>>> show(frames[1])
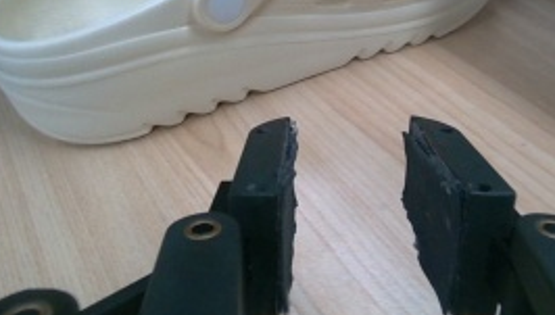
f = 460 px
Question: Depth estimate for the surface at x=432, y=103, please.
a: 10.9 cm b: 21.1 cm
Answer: b

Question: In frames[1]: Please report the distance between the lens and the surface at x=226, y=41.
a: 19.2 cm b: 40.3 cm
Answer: a

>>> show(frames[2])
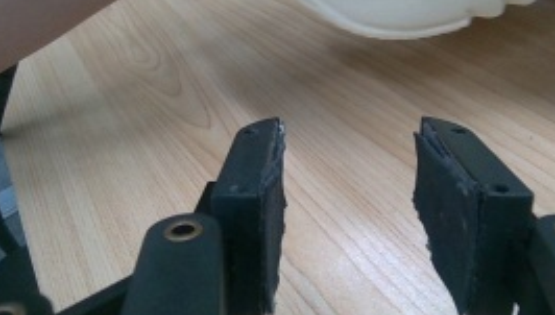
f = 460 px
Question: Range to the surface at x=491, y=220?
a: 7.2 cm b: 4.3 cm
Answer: a

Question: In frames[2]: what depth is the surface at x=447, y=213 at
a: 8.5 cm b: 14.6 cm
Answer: a

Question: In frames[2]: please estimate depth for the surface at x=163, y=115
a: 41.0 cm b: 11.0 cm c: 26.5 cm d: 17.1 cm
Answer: c

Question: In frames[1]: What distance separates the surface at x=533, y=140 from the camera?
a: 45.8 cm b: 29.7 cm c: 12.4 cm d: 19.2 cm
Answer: d

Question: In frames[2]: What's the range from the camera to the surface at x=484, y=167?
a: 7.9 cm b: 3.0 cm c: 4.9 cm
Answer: a

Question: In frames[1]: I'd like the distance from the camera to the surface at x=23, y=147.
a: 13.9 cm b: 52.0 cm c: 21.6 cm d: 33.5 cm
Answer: c

